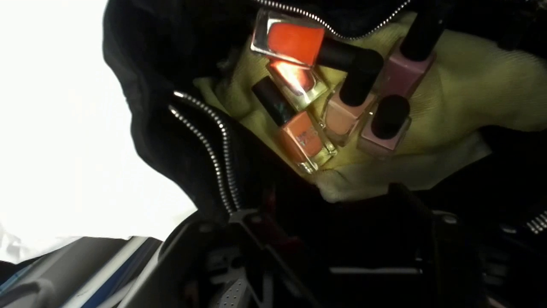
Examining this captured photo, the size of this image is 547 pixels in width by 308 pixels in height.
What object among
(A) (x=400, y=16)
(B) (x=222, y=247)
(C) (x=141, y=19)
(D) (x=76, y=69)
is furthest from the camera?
(D) (x=76, y=69)

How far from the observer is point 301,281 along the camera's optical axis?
83 mm

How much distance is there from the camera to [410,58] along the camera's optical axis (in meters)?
0.191

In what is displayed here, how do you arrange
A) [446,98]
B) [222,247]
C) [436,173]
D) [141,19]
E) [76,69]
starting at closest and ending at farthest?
[222,247] < [141,19] < [446,98] < [436,173] < [76,69]

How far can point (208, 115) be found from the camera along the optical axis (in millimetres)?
147

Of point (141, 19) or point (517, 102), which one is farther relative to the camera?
point (517, 102)

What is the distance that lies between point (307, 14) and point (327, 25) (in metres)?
0.014

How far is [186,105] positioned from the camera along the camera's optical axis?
14.5 centimetres

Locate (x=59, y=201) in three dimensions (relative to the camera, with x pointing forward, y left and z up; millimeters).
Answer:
(453, 311, -66)

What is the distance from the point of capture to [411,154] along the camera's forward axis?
244 mm

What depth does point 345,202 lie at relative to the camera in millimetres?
240

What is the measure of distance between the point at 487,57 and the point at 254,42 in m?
0.147

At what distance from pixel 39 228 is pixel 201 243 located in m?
0.539

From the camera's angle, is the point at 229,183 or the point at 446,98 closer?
the point at 229,183

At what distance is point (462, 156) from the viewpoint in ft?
0.790

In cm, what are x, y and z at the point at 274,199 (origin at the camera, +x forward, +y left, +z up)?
(14.2, 0.0, -2.0)

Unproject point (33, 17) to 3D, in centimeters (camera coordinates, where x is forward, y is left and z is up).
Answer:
(30.7, 23.7, 13.6)

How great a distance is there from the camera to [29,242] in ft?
1.742

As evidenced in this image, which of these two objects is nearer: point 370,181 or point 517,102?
point 517,102

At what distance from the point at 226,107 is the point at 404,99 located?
0.138 meters

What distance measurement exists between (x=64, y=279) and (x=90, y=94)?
2.947ft

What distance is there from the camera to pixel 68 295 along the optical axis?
3.277 feet

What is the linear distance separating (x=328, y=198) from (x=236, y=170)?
0.108 m
